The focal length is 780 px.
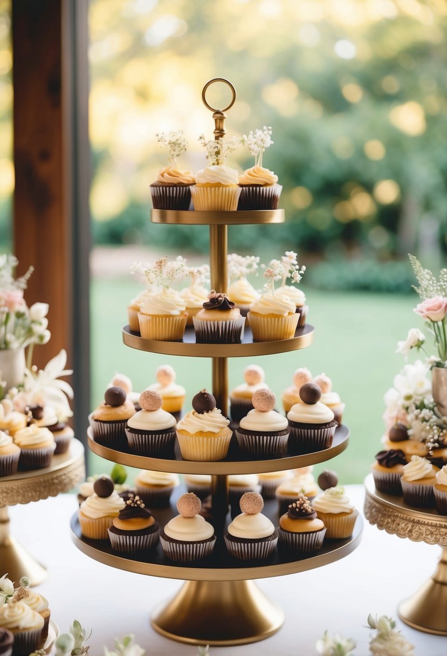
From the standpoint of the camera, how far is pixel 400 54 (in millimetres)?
5594

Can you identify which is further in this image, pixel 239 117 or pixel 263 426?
pixel 239 117

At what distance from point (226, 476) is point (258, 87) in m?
3.75

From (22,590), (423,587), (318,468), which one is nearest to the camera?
(22,590)

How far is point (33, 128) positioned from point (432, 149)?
3.40 meters

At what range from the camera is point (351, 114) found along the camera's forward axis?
5.76 meters

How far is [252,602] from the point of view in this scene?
2418 millimetres

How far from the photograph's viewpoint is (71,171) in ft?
12.1

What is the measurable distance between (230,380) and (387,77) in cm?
271

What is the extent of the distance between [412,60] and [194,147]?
1698 mm

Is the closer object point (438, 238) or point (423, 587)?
point (423, 587)

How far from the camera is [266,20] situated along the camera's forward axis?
17.4 ft

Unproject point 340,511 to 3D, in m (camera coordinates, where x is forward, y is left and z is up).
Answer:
(2.37, -0.36, -0.56)

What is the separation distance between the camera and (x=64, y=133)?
351 cm

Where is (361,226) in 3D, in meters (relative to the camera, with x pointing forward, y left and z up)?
(5.97, -1.06, 0.78)

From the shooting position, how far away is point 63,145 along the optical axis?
351cm

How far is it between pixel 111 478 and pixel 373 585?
3.30ft

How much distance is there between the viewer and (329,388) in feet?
8.55

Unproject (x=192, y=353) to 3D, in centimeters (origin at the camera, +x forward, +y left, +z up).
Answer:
(212, 8, -7)

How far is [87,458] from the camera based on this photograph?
4.20 meters

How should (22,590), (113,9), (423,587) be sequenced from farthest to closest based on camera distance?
(113,9) > (423,587) > (22,590)

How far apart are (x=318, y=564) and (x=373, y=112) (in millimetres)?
4309

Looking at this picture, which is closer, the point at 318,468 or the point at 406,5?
the point at 406,5
